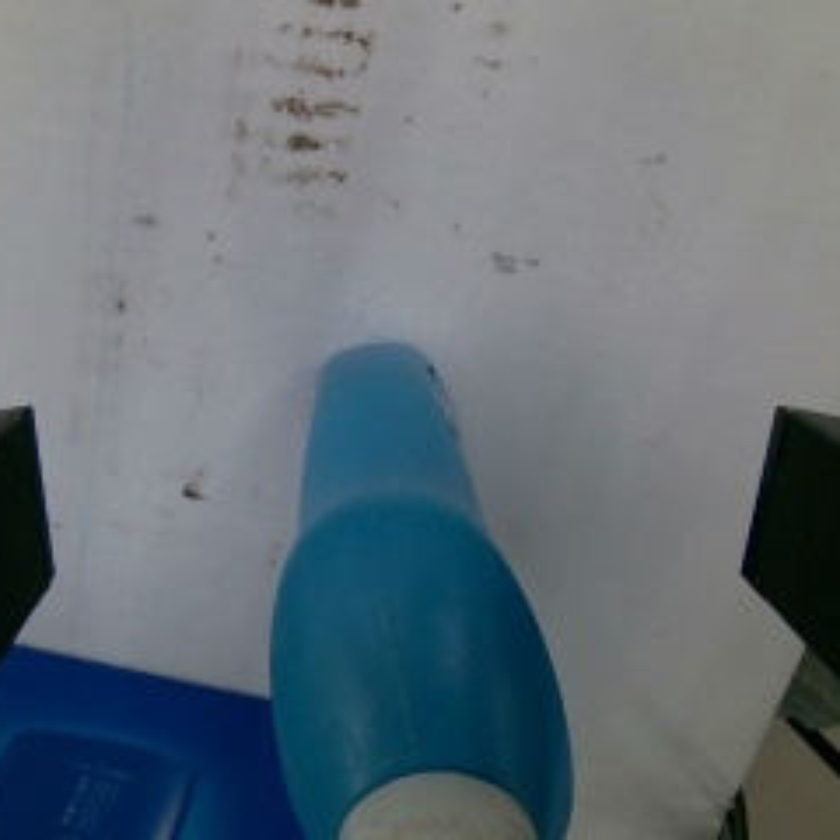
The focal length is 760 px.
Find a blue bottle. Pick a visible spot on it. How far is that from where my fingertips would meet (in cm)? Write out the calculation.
Where the fingertips would meet: at (394, 470), depth ≈ 11.4 cm
Blue bottle: at (414, 673), depth ≈ 12.5 cm
Forward = object depth − fingertip depth = 12.5 − 11.4 = 1.1 cm
Right of the fingertips ≈ 0.4 cm
Down from the fingertips ≈ 3.4 cm
Distance = √(forward² + right² + down²) = √(1.1² + 0.4² + 3.4²) = 3.6 cm
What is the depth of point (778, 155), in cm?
25.5
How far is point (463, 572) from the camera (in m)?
0.13
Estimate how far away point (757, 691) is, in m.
0.32
